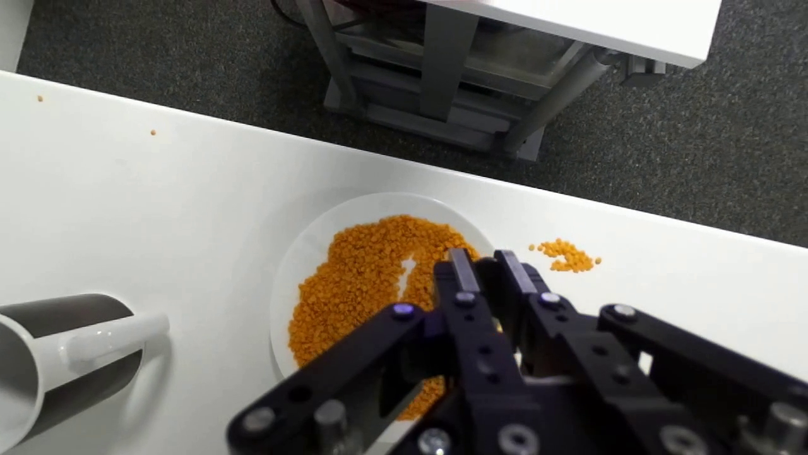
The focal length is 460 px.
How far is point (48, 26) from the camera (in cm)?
126.1
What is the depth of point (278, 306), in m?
0.346
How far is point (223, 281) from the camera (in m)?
0.362
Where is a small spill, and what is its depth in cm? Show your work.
Position in the image: (569, 256)
Endpoints: (556, 270), (570, 242)
Span in pixels = √((570 - 556)² + (270 - 242)²) = 31 px
Physical span ≈ 2.4 cm
Distance from the camera = focal length · physical span / span in pixels = 460 · 2.4 / 31 = 35.6 cm
